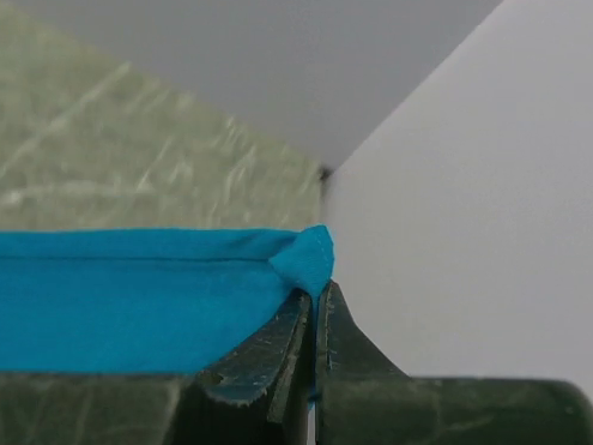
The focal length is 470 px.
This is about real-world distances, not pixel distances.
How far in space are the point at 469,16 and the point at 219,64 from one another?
347mm

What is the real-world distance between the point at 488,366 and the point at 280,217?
0.384 m

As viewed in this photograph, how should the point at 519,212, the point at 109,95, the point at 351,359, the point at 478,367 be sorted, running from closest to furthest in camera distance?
the point at 351,359 < the point at 478,367 < the point at 519,212 < the point at 109,95

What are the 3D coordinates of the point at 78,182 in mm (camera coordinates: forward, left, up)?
(561, 250, 45)

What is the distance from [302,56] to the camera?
2.194 feet

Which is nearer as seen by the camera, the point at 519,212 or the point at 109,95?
the point at 519,212

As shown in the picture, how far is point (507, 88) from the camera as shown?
20.03 inches

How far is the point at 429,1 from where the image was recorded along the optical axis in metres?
0.589

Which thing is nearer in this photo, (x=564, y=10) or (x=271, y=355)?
(x=271, y=355)

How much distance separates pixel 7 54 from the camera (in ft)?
1.970

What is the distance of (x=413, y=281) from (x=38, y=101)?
493 millimetres

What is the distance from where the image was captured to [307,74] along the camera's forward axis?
2.261 ft

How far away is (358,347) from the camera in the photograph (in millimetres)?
91

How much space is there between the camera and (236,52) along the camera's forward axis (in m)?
0.671

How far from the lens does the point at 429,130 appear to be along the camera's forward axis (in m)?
0.613

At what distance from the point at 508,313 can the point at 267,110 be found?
0.491 meters

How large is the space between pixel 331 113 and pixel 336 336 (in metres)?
0.674

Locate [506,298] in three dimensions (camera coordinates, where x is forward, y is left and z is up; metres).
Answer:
(0.402, -0.186, -0.067)

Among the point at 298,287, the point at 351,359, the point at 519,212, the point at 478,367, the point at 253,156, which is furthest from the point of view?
the point at 253,156

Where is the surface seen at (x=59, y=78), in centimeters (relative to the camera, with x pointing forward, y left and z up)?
(62.2, 29.9, 18.2)

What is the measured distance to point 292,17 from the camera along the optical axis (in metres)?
0.624

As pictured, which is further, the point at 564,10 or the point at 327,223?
the point at 327,223

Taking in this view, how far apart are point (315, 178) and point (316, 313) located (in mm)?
677
